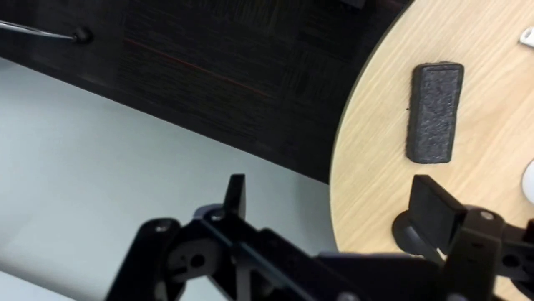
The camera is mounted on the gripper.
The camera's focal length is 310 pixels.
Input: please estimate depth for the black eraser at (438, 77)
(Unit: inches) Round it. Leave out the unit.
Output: 14
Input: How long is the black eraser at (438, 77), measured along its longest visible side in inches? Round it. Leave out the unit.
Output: 5
